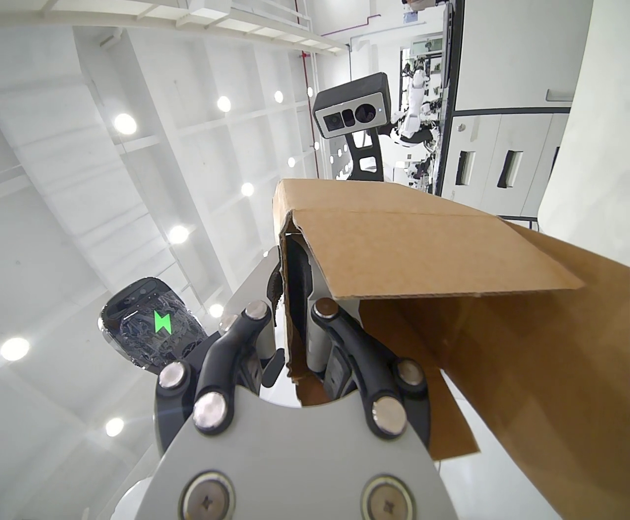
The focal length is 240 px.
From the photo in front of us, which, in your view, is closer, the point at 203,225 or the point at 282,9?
the point at 203,225

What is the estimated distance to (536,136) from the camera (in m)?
0.626

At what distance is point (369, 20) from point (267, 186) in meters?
4.667

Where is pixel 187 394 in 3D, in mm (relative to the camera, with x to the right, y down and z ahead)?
(-33, 40, 63)

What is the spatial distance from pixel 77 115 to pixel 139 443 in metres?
5.116

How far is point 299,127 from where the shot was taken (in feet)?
20.410

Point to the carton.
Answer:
[418, 237]

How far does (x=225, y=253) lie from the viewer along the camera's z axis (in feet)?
14.490

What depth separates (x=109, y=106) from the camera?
350.0cm

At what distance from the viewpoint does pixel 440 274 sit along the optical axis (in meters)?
0.082

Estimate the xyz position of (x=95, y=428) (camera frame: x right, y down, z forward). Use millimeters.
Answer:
(-3188, 2674, 3234)

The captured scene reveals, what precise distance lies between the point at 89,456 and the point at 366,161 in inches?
209.38

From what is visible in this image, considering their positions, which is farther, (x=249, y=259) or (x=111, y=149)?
(x=249, y=259)

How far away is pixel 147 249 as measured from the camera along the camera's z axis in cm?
383.8

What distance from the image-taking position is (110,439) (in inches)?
131.77

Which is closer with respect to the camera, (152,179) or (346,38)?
(152,179)

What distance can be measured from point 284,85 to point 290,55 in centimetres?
103.3

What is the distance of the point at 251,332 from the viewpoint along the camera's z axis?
0.079 m
